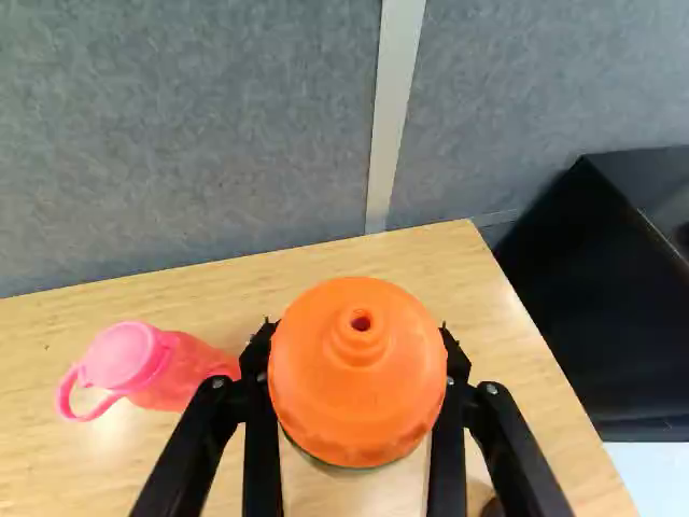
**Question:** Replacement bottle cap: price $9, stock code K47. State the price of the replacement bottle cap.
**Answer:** $9

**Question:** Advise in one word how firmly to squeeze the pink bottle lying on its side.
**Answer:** Gently

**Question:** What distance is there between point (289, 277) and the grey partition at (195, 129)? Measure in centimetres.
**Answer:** approximately 22.2cm

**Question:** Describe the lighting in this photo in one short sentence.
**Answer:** The scene is brightly lit, with shiny reflections on the tabletop.

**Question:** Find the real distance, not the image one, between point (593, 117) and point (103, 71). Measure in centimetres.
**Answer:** approximately 61.3cm

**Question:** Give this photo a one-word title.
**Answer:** Gripped

